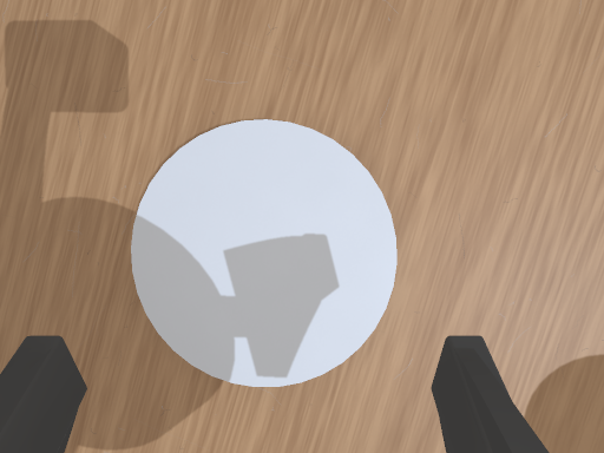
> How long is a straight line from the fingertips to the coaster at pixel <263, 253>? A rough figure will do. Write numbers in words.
Seven centimetres
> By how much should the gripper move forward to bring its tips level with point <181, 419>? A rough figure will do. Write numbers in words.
Three centimetres
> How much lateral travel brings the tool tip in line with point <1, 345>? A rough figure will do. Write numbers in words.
Eleven centimetres left
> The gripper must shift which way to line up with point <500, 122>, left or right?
Right
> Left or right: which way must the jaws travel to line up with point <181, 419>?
Left
